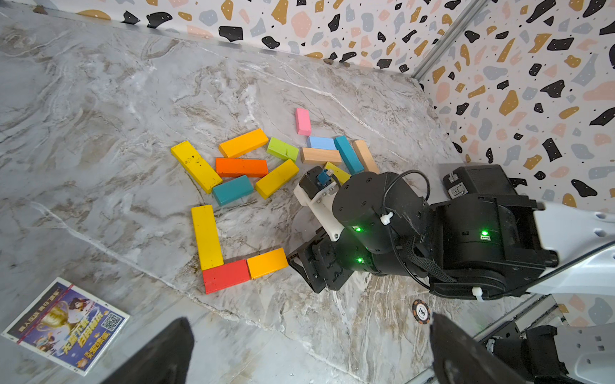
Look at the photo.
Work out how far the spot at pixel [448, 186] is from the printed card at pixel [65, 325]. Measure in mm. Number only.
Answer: 735
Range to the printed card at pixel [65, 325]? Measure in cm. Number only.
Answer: 26.0
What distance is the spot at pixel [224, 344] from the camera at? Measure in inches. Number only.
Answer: 12.5
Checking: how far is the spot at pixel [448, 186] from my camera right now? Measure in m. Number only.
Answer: 0.618
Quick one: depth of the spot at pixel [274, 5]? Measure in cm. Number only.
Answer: 54.8
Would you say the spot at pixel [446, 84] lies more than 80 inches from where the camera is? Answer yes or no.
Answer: No.
